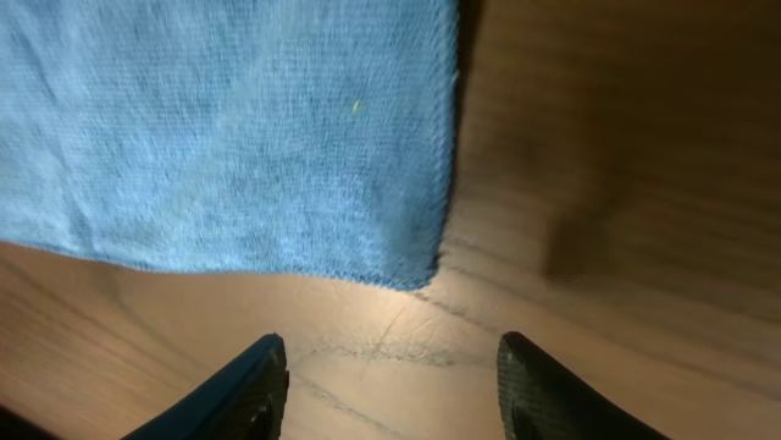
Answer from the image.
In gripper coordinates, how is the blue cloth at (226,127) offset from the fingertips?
5.0 cm to the left, 4.6 cm up and 5.0 cm forward to reach the blue cloth.
